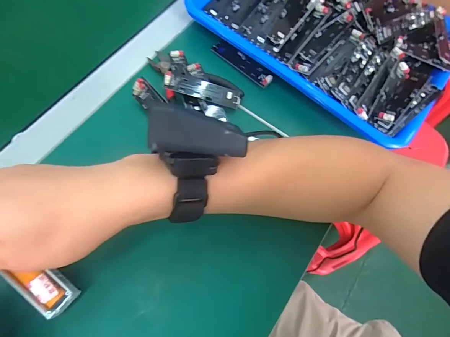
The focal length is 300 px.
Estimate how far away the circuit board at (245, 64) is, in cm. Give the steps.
Opposite edges: (216, 43), (270, 83)
Real span ≈ 8.8 cm
Apparent span = √((270 - 216)² + (83 - 43)²) = 67 px
Depth = focal length · real span / apparent span = 300 · 8.8 / 67 = 39.4 cm
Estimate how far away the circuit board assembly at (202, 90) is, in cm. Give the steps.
Opposite edges: (164, 77), (240, 101)
Real span ≈ 9.6 cm
Apparent span = √((240 - 164)² + (101 - 77)²) = 80 px
Depth = focal length · real span / apparent span = 300 · 9.6 / 80 = 36.0 cm
